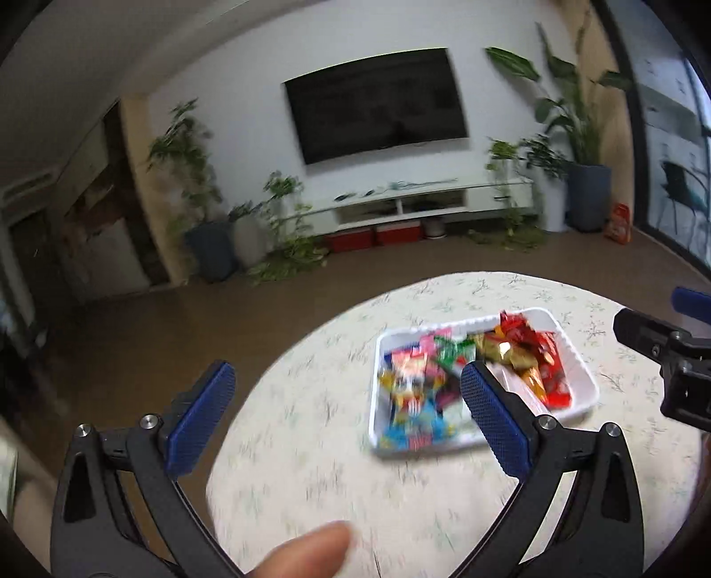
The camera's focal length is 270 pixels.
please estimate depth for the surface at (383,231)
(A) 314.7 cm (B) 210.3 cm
(B) 210.3 cm
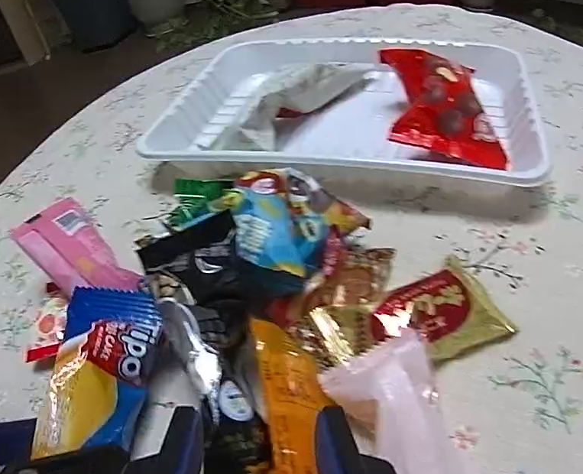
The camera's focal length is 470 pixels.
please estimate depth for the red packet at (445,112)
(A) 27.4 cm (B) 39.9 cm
(A) 27.4 cm
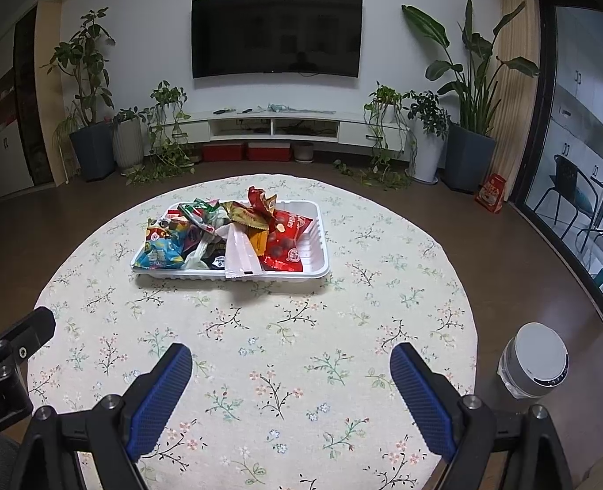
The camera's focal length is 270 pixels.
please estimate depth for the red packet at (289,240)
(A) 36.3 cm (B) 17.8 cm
(A) 36.3 cm
